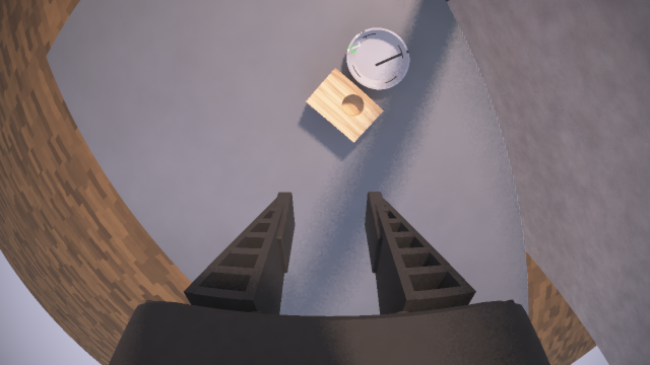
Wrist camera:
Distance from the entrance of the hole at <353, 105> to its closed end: 1 centimeter
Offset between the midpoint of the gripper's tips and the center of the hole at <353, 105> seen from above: 4 centimeters
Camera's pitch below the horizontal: 67°
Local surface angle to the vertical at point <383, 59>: 90°
